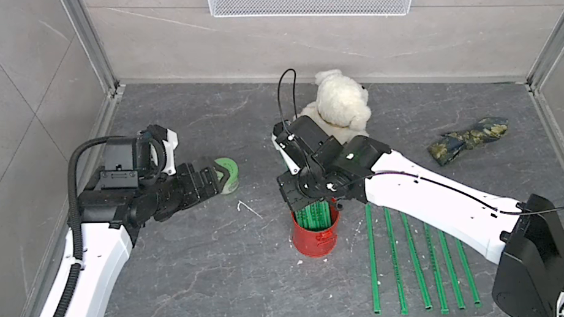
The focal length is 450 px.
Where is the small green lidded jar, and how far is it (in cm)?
(228, 164), 100.2 cm
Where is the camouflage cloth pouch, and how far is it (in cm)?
(443, 151), 106.7 cm
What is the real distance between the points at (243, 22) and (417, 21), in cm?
43.6
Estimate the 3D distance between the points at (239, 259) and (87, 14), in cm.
70.1
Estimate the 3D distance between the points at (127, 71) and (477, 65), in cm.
97.7
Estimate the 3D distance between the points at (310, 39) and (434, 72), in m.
0.378
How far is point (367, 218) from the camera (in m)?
0.967
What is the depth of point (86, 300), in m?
0.458
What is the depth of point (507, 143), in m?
1.101
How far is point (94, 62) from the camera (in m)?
1.187
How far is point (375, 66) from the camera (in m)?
1.240
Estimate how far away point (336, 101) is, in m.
0.927
